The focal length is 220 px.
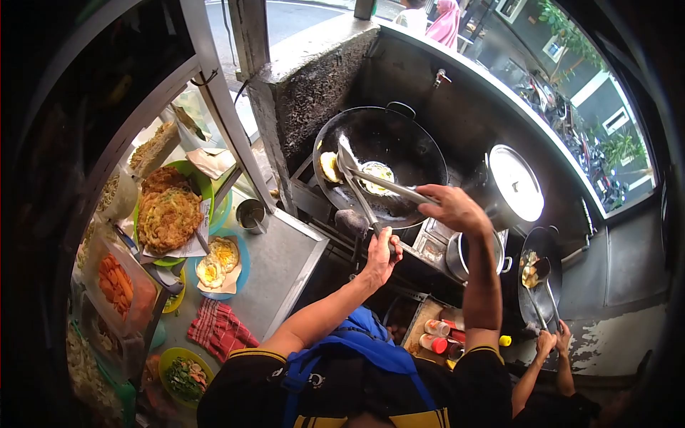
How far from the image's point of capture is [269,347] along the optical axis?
336 mm

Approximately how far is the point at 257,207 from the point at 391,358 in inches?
22.02

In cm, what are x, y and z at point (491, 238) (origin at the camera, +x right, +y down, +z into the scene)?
(23.4, 2.9, 29.4)

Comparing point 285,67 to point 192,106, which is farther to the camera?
point 285,67

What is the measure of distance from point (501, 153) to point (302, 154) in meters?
0.766

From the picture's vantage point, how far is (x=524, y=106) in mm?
543

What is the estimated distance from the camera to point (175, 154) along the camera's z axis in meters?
0.498

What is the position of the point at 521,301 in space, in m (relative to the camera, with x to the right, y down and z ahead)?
(0.807, 0.371, 0.709)

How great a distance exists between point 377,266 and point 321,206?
16.46 inches

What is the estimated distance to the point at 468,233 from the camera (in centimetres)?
30.7

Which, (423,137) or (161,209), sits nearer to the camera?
(161,209)

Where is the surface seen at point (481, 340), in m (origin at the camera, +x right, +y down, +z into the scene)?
(0.220, 0.194, 0.264)

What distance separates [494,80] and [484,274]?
2.479ft

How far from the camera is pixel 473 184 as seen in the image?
74.8 centimetres

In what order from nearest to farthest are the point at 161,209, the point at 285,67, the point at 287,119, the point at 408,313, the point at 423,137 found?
the point at 161,209
the point at 285,67
the point at 287,119
the point at 423,137
the point at 408,313

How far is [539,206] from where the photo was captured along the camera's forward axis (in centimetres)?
60.6

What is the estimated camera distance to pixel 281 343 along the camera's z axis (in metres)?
0.348

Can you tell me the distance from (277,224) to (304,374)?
0.508 m

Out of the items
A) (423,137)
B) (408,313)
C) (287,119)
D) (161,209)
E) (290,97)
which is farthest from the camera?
(408,313)

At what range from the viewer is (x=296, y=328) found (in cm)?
37.4

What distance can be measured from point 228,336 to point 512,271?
1.194 meters

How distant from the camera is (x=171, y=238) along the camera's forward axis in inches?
11.86
